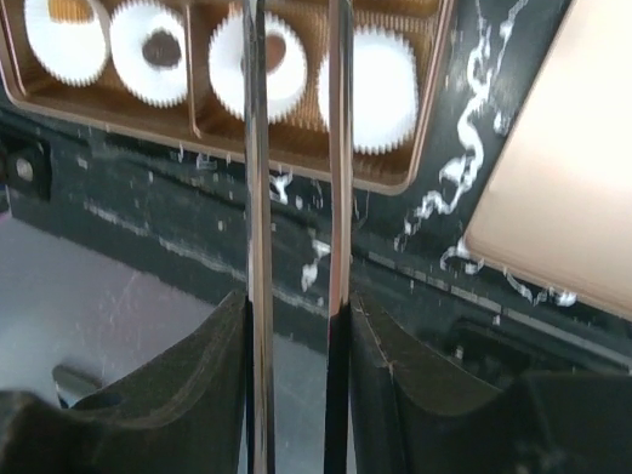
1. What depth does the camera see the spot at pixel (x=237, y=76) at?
~36.1 centimeters
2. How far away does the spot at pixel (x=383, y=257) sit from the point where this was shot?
~43.1 centimeters
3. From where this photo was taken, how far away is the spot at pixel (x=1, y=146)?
~51.2 centimeters
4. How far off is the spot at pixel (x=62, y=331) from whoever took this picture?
~65.0 centimeters
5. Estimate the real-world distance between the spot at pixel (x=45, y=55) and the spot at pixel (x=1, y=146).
~15.9 centimeters
